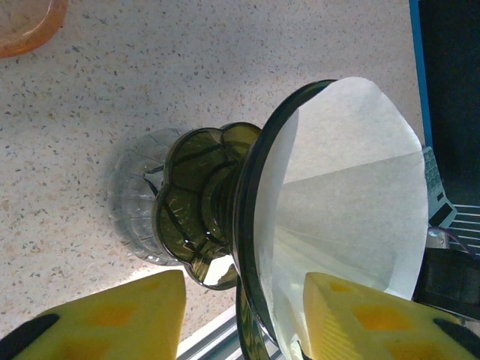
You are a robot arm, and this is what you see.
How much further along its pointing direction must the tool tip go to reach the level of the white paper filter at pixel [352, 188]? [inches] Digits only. 2.3
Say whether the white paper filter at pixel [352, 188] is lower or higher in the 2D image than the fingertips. higher
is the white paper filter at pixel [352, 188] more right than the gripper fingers yes
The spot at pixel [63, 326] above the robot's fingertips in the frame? no
